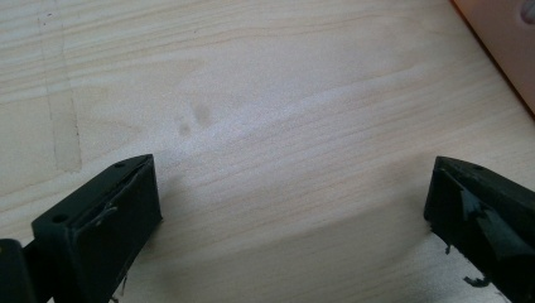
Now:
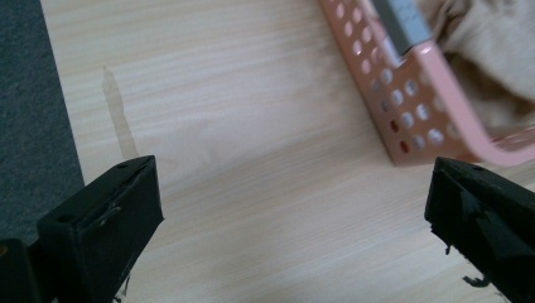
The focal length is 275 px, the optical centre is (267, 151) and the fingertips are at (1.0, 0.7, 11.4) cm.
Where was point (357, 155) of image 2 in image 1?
[468, 119]
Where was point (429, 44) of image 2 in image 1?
out of view
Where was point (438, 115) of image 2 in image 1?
out of view
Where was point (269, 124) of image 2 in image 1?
[300, 66]
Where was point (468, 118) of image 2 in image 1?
out of view
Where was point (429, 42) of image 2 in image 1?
out of view
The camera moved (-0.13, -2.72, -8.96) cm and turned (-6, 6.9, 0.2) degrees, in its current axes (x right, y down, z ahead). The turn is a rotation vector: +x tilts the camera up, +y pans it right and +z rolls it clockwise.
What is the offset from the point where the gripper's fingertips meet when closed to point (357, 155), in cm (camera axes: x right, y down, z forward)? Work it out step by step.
In image 1: (468, 119)
Lens distortion: small
Corrected for the turn = (468, 119) rotated by (6, -6.9, -0.2) degrees = (424, 92)
Shift in x = 424 − 357 = 67 px
Pixels from centre = 424 − 267 = 157 px
Depth = (focal length × move right − pixels from centre × move ahead) / shift = (275 × (-0.13) − 157 × (-8.96)) / 67 = (-35.75 − (-1406.72)) / 67 = 1370.97 / 67 = 20.5 cm
Right of the camera = (x − centre x) × depth / focal length = (357 − 267) × 20.5 / 275 = 6.7 cm
Down from the camera = (y − centre y) × depth / focal length = (155 − 151) × 20.5 / 275 = 0.3 cm
From the fingertips = (right, down, depth) − fingertips = (6.7, 0.3, 20.5) − (1.0, 0.7, 11.4) = (5.7, -0.4, 9.1) cm
Between the fingers? no
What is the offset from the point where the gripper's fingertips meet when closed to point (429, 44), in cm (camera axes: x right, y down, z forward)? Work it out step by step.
In image 1: out of view, so can't triangulate
Depth by eye ≈ 12.6 cm
Right of the camera = (x − centre x) × depth / focal length = (429 − 267) × 12.6 / 275 = 7.4 cm
Down from the camera = (y − centre y) × depth / focal length = (44 − 151) × 12.6 / 275 = -4.9 cm
From the fingertips = (right, down, depth) − fingertips = (7.4, -4.9, 12.6) − (1.0, 0.7, 11.4) = (6.4, -5.6, 1.2) cm
Between the fingers? no
